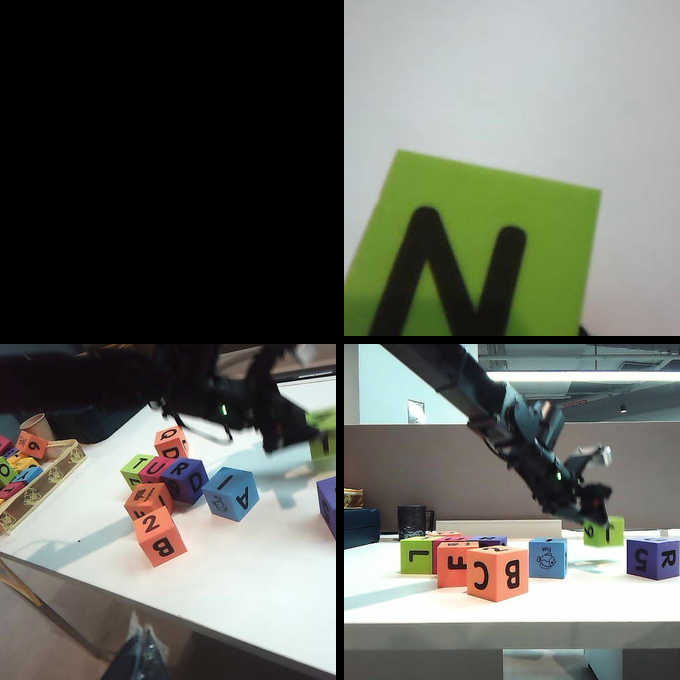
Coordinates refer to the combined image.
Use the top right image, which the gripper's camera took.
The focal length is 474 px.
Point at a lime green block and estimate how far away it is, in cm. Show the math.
Location: (466, 275)
Edge pixels: (351, 265), (580, 310)
Size in pixels = √((580 - 351)² + (310 - 265)²) = 233 px
Real size ≈ 4.6 cm
Distance from the camera = focal length · real size / size in pixels = 474 · 4.6 / 233 = 9.4 cm
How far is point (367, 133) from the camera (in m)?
0.20
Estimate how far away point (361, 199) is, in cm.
18.7
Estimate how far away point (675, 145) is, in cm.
19.4
